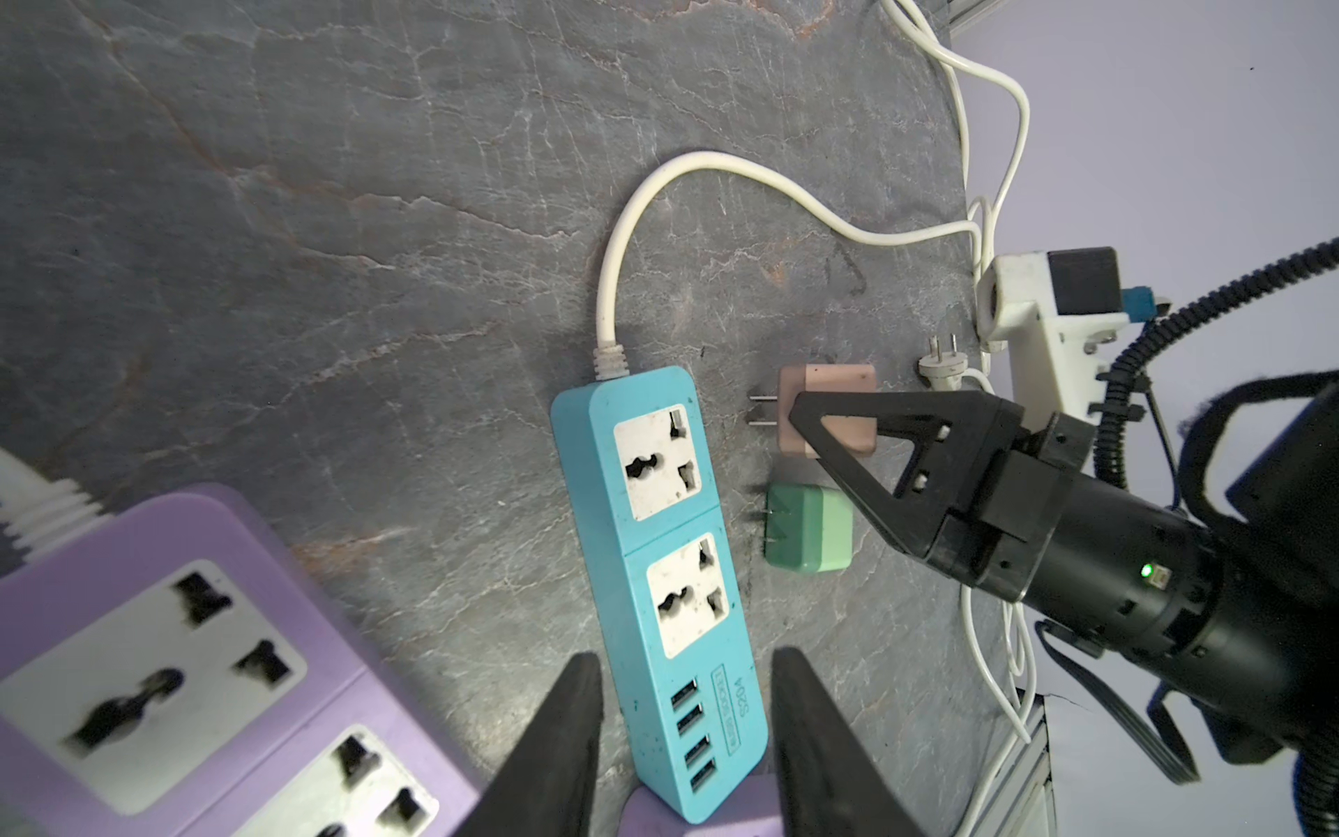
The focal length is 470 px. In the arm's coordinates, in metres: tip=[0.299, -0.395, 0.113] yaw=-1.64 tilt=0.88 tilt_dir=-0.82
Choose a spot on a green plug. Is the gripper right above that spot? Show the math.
Green plug: pixel (811, 515)
Spot straight below the gripper: (502, 596)
Offset right in the picture ≈ 0.143 m
Offset up in the picture ≈ 0.021 m
Picture right, in the arm's axes = (cos(yaw), sin(yaw)) = (cos(-1.64), sin(-1.64)) = (-0.069, -0.998)
Picture up, in the arm's axes = (-sin(yaw), cos(yaw)) = (0.998, -0.069)
Move = offset right × picture right + offset up × picture up = 0.143 × (-0.069, -0.998) + 0.021 × (0.998, -0.069) = (0.011, -0.144) m
Goal = tip + move = (0.299, -0.395) + (0.011, -0.144) = (0.310, -0.539) m
Distance to move = √(0.011² + (-0.144)²) = 0.144 m
Lined up (within 0.02 m)? 0.144 ≥ 0.02, so no
